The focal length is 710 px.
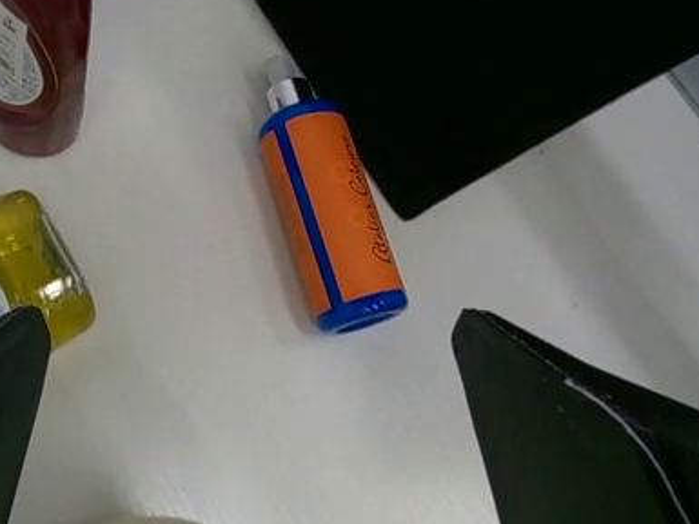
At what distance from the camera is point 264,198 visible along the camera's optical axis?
17.82 inches

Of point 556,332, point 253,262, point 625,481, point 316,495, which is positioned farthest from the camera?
point 556,332

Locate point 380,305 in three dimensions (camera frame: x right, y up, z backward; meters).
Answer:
(0.016, -0.024, -0.401)

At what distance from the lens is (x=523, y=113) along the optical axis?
0.390 meters

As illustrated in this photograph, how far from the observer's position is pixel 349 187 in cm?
41.6

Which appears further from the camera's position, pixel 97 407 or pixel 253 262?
pixel 253 262

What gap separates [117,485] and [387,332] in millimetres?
188

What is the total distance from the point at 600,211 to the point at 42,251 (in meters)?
0.412

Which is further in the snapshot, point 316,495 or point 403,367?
point 403,367

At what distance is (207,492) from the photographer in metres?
0.381

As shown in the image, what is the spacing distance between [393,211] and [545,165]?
0.145m

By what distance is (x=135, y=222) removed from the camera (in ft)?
1.356

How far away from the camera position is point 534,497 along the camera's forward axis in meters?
0.116

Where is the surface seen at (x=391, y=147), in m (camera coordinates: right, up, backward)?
(0.026, 0.073, -0.455)

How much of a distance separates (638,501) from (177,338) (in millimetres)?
342

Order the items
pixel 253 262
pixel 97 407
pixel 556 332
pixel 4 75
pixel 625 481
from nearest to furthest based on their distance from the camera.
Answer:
pixel 625 481
pixel 4 75
pixel 97 407
pixel 253 262
pixel 556 332

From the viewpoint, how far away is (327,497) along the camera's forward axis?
1.333 ft

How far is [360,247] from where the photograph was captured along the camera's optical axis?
15.91 inches

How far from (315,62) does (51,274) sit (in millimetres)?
220

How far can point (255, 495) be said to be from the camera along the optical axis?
0.390m

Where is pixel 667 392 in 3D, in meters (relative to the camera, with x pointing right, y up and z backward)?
(0.222, -0.092, -0.530)

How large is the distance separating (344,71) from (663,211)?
0.991ft
